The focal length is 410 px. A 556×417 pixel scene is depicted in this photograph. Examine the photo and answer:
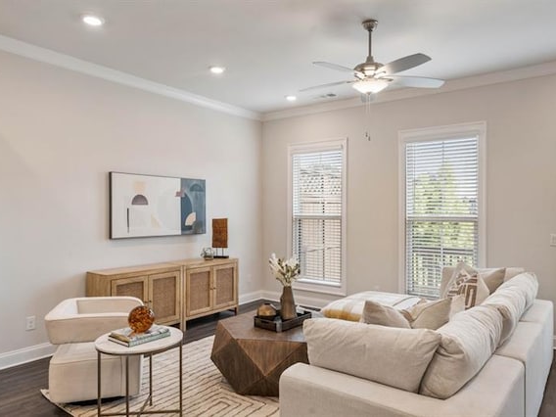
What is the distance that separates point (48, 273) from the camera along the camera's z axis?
13.4ft

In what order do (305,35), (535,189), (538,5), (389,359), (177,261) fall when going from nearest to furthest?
(389,359)
(538,5)
(305,35)
(535,189)
(177,261)

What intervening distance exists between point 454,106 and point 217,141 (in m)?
3.17

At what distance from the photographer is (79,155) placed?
4.34 meters

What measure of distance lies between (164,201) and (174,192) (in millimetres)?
189

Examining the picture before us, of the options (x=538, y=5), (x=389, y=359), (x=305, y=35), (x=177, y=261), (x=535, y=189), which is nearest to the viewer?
(x=389, y=359)

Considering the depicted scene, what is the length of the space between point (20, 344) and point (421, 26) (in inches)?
179

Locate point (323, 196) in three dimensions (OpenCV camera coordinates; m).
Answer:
(0.67, -0.18, 6.04)

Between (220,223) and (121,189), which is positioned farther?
(220,223)

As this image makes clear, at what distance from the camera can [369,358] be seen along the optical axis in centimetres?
188

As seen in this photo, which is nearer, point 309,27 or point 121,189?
point 309,27

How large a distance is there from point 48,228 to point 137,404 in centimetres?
205

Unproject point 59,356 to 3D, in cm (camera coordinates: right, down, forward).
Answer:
(-155, 105, 298)

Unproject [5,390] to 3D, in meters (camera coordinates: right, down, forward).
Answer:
(-2.13, 1.42, 3.30)

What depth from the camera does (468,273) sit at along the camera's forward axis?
3.58 meters

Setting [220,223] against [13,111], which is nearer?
[13,111]

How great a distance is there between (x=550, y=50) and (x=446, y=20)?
1.37 metres

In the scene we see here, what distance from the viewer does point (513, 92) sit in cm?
441

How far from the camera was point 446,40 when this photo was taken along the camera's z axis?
3.67 m

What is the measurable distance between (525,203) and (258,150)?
152 inches

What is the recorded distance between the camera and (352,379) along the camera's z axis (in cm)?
191

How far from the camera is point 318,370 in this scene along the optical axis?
2.03 metres

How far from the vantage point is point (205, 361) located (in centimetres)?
386
